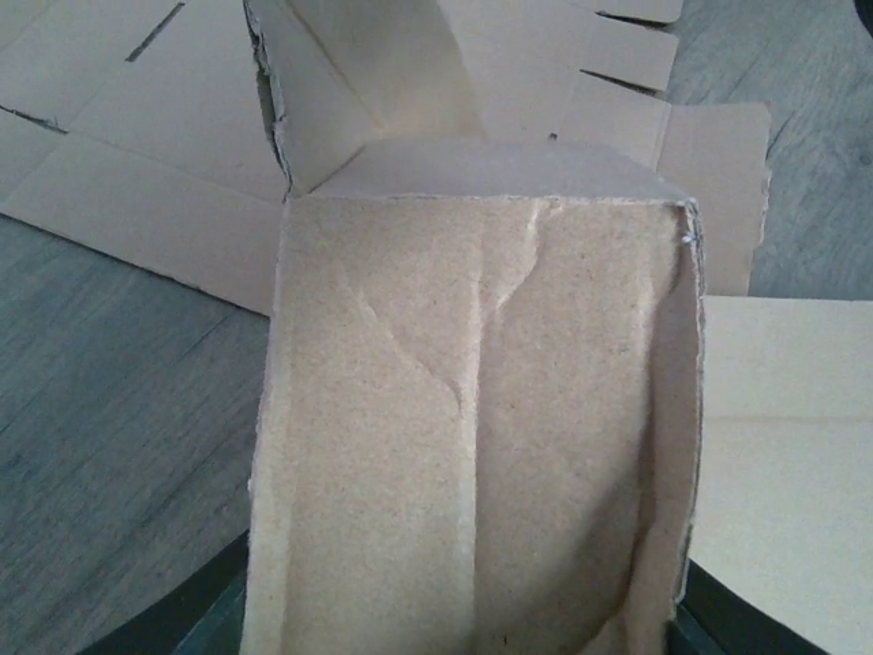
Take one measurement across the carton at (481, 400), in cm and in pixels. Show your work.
Actual span ≈ 5.4 cm
Edge pixels: (265, 395), (698, 405)
Apparent span = √((698 − 265)² + (405 − 395)²) = 433 px
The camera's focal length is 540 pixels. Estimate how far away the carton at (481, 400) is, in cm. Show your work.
Depth = focal length × actual span / apparent span = 540 × 5.4 / 433 = 6.7 cm
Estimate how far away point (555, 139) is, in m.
0.330
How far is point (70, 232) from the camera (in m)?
0.271
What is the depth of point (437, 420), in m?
0.067
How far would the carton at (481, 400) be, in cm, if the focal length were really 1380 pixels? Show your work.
Depth = focal length × actual span / apparent span = 1380 × 5.4 / 433 = 17.2 cm
